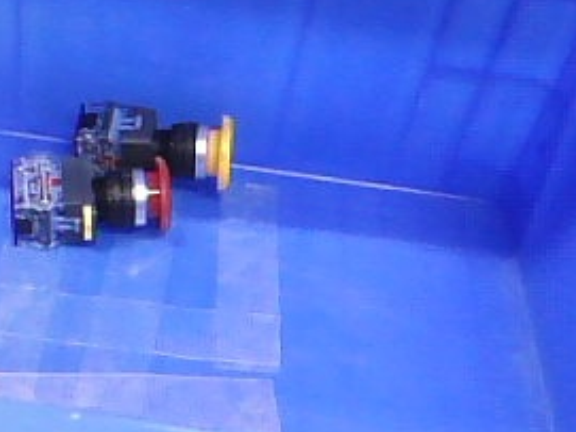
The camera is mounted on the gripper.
How far back from the lens is point <396, 350>? [millimetres] Format: JSON
=> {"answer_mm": 499}
What's the z-distance of point <494, 228> from the camera? [millimetres] Format: JSON
=> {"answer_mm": 575}
ok so point <409, 390> and point <451, 224>, which one is further away from the camera in this shot
Format: JSON
=> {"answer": "point <451, 224>"}
Pick the farther one: point <358, 422> or point <230, 139>. Format: JSON
=> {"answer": "point <230, 139>"}
distance camera point <432, 75>
[millimetres] Format: JSON
=> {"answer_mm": 536}
